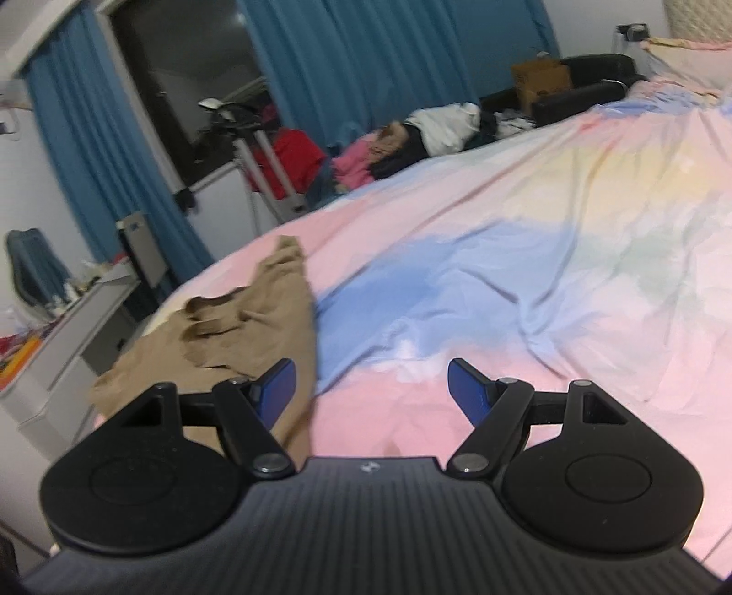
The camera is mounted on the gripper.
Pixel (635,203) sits 13.5 inches from the camera.
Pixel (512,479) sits 2.0 inches from the camera.
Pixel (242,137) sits 44.0 inches from the camera.
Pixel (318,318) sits 17.2 inches from the camera.
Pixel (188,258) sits 66.7 inches from the camera.
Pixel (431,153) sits 47.5 inches from the camera.
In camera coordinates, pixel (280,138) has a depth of 50.5 inches.
